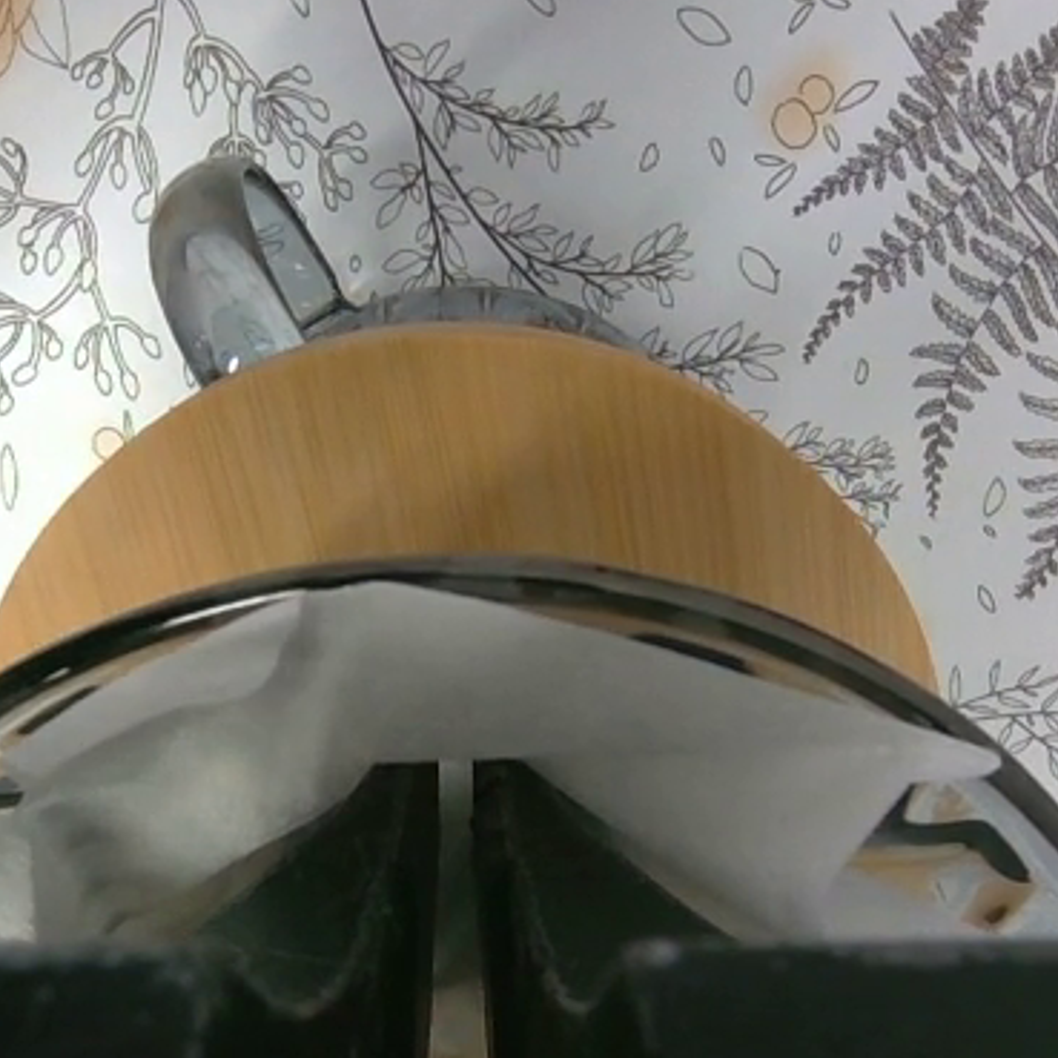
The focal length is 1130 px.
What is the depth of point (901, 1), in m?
0.20
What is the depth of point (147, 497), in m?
0.12
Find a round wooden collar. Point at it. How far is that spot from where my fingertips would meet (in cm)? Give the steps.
Where the fingertips would meet: pixel (452, 744), depth ≈ 14.9 cm
Round wooden collar: pixel (448, 468), depth ≈ 12.2 cm
Forward = object depth - fingertip depth = 12.2 - 14.9 = -2.7 cm
Right of the fingertips ≈ 0.0 cm
Down from the fingertips ≈ -3.3 cm
Distance = sqrt(forward^2 + right^2 + down^2) = sqrt((-2.7)^2 + 0.0^2 + (-3.3)^2) = 4.3 cm
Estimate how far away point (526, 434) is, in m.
0.12
